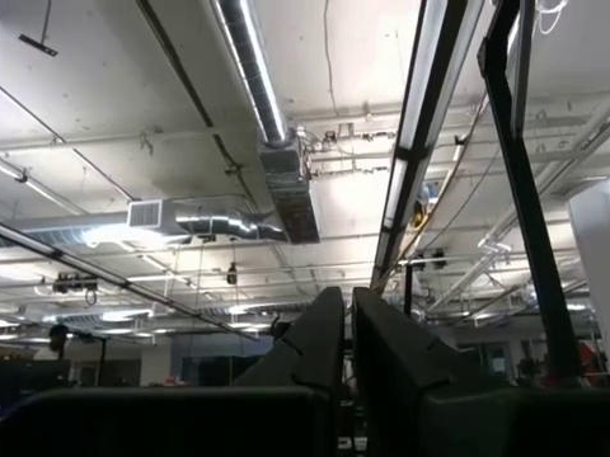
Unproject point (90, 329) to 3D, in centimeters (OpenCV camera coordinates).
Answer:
(-214.4, 101.3, 410.8)

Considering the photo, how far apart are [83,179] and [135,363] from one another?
6.844 feet

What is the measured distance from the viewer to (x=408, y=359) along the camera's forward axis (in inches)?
2.56

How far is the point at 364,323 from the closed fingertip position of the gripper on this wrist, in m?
0.02

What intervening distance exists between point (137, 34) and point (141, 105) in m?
0.45

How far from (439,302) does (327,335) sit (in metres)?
4.24

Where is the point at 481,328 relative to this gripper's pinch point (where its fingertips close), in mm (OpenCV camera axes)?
(1669, 933, 3773)

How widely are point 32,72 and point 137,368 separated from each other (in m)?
2.92

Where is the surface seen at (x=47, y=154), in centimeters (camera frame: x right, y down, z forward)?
(-157.1, -45.3, 251.4)

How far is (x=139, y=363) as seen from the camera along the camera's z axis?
4004 millimetres

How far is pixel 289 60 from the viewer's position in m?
1.93

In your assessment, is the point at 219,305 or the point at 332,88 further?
the point at 219,305

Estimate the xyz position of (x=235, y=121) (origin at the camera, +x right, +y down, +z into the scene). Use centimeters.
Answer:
(-38.7, -60.0, 231.3)

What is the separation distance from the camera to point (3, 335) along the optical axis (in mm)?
4182

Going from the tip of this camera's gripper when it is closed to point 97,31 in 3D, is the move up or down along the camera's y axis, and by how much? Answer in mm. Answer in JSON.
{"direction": "up", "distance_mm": 878}

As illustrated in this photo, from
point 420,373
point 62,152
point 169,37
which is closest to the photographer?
point 420,373

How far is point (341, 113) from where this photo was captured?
2229mm

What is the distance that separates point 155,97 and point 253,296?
2.39 metres

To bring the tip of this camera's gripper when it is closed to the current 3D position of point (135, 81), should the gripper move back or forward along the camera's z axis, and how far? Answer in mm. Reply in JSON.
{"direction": "forward", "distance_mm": 1934}

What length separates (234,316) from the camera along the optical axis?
4.11m

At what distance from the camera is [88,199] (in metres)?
2.96

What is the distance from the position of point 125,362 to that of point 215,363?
90.3 centimetres

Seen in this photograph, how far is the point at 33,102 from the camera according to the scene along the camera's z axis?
214.7 centimetres

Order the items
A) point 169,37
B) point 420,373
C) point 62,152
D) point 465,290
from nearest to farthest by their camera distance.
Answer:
point 420,373
point 169,37
point 62,152
point 465,290

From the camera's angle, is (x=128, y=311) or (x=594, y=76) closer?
(x=594, y=76)

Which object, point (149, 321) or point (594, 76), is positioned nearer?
point (594, 76)

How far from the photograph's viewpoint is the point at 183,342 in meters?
4.07
